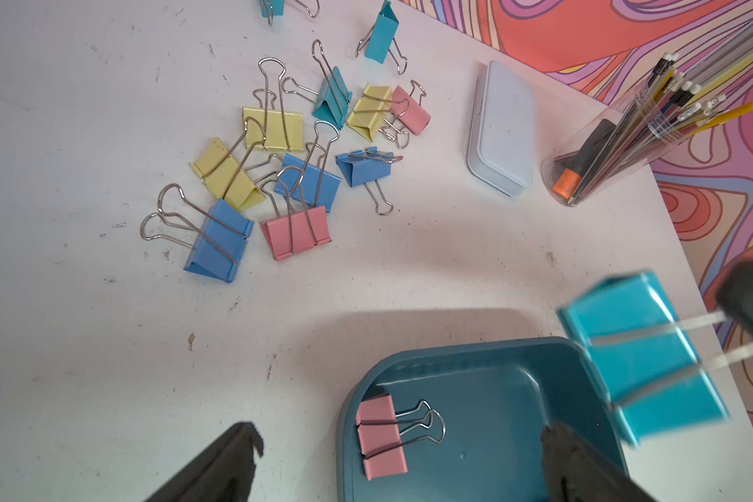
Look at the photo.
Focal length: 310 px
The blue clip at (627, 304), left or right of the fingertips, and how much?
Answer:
8.0 centimeters right
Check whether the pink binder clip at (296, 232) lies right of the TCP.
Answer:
no
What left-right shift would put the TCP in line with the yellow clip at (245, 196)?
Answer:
12.2 centimeters left
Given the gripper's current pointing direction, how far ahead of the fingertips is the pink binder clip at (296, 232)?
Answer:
around 18.2 centimeters
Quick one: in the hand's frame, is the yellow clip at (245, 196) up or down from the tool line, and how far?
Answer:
2.5 centimeters up
